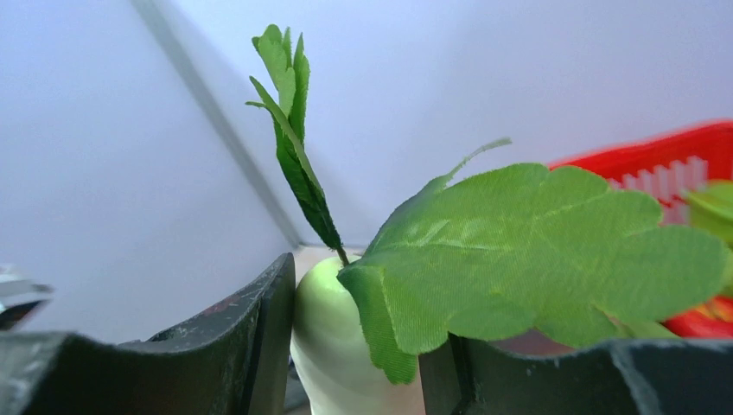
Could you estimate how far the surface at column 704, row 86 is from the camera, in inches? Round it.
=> 17
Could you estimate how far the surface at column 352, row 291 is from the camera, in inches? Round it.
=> 4
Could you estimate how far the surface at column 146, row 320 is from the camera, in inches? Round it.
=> 33
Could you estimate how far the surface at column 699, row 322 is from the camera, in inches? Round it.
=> 14
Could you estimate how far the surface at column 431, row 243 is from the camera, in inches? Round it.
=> 4
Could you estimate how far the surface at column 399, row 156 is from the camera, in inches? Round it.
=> 30
